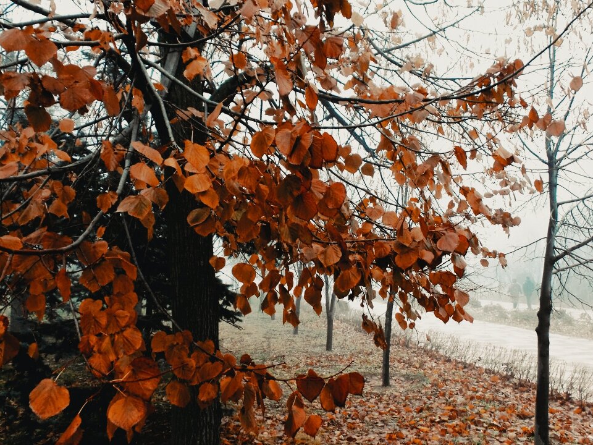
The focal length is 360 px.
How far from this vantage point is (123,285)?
1.37m

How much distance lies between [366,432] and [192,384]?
16.8 ft

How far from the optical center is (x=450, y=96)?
1.63m

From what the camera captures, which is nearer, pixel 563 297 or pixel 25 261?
pixel 25 261

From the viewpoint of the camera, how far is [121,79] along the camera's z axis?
2.11 m

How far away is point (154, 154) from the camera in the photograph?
128 centimetres

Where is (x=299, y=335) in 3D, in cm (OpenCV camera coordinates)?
(17, 493, 1594)

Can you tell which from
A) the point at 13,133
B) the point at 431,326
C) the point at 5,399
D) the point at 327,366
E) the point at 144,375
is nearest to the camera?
the point at 144,375

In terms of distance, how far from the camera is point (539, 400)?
4916 mm

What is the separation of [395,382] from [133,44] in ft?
29.1

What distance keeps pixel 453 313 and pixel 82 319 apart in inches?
59.4

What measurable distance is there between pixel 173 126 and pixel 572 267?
5.29 metres

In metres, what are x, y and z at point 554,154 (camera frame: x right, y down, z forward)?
(3.79, -0.99, 5.20)

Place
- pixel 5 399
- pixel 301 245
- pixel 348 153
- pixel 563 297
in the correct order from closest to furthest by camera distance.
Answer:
1. pixel 348 153
2. pixel 301 245
3. pixel 5 399
4. pixel 563 297

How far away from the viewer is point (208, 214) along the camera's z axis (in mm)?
1564

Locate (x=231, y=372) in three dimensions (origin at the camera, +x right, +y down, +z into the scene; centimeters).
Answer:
(-24, 55, 134)

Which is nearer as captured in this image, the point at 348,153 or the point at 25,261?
the point at 25,261

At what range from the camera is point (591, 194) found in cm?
489

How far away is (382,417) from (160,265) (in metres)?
4.45

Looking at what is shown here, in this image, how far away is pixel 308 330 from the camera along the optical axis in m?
17.3

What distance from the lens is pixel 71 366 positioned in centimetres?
598

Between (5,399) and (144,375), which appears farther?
(5,399)

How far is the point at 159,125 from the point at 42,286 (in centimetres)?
160
